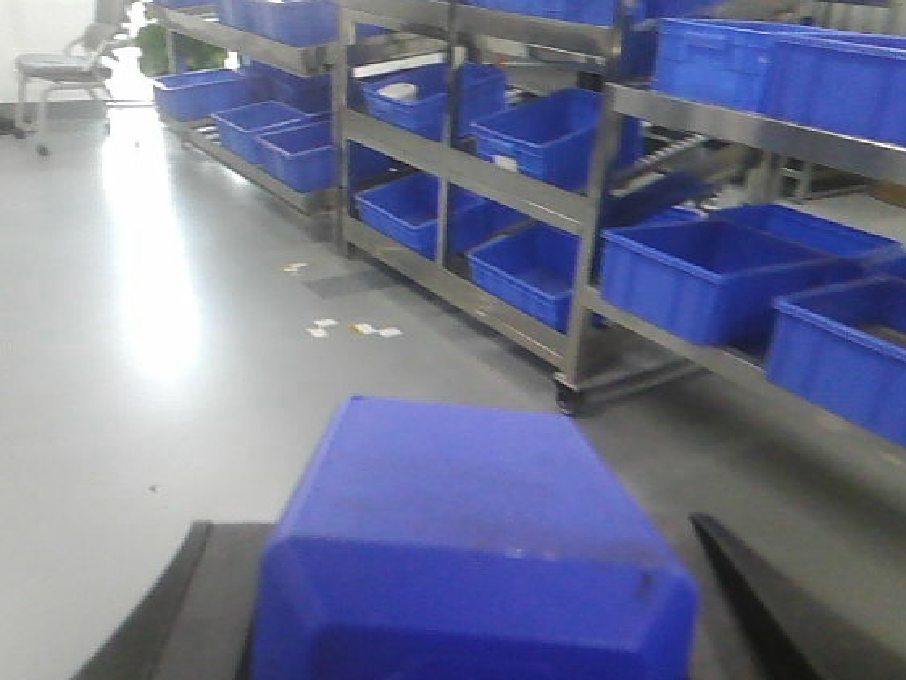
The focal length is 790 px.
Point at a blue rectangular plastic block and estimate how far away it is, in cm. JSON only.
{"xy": [468, 582], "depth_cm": 7.8}
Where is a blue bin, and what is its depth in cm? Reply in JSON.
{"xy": [421, 115], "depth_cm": 265.9}
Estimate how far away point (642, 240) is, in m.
1.857
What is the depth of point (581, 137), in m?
2.123
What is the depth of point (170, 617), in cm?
8.6
